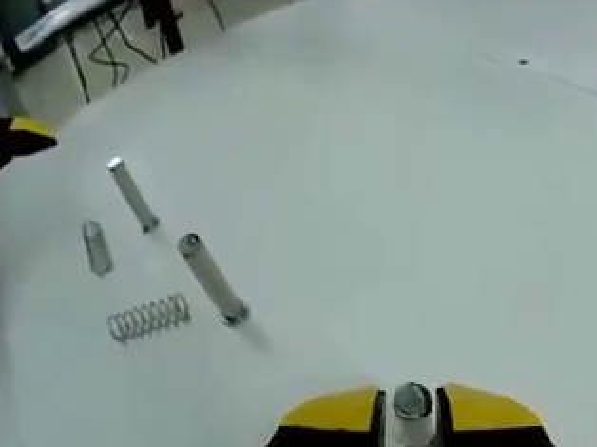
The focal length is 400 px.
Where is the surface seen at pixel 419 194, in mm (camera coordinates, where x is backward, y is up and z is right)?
(-246, 18, 76)

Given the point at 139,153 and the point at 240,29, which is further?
the point at 240,29

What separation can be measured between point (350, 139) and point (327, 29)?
0.31 metres

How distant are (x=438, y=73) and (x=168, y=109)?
1.005 feet

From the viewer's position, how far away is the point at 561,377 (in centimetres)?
14.0

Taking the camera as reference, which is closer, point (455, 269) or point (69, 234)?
point (455, 269)

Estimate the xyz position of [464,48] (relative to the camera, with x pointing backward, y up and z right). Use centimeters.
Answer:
(-40.2, 20.3, 18.2)

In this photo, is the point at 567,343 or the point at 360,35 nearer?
the point at 567,343

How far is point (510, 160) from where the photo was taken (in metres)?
0.25

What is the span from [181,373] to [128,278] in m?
0.09

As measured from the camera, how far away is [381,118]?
32.3 centimetres

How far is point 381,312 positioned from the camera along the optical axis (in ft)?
0.63

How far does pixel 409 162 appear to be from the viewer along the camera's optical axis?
271 mm

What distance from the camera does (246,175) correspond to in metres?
0.31

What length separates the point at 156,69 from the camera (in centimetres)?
59.1

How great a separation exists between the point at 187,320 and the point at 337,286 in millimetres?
89

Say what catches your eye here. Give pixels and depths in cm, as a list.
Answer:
- metal pin (415, 425): 11.1 cm

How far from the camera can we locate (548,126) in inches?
10.50
